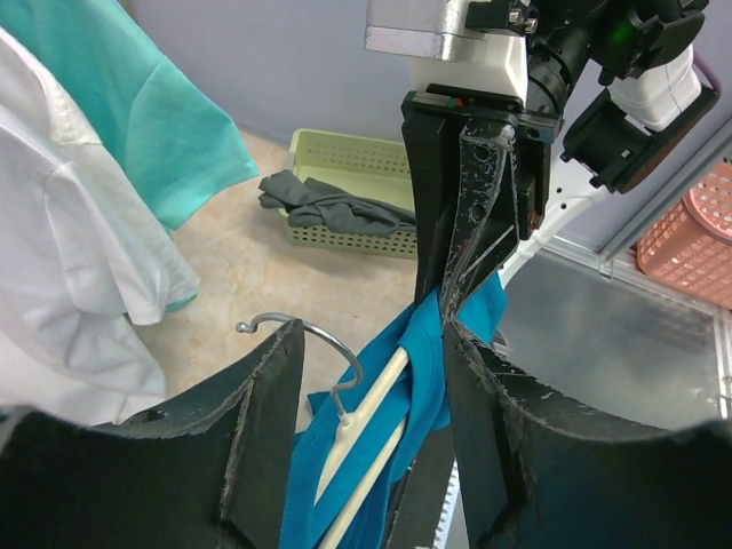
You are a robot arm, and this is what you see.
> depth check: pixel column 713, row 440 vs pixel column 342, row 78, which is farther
The farther one is pixel column 342, row 78.
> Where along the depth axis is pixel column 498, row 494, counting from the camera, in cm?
Pixel column 498, row 494 sits about 8.3 centimetres away.
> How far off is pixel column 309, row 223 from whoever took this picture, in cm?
67.8 centimetres, roughly.
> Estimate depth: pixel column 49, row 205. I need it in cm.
30.7 centimetres.
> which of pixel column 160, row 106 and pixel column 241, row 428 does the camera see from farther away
Pixel column 160, row 106 is the more distant one.
